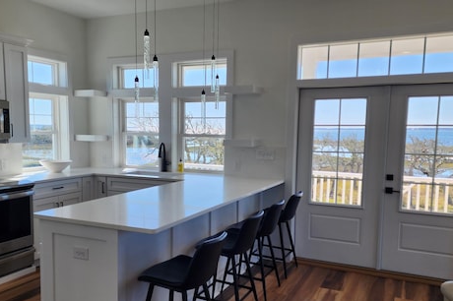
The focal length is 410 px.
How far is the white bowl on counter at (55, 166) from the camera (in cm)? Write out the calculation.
Opposite edges: (39, 161), (71, 162)
Real size: about 38.7 cm
Size in the image = sqrt((71 - 39)^2 + (162 - 161)^2) = 32 px
Depth = focal length * real size / size in the image = 410 * 38.7 / 32 = 495.8 cm
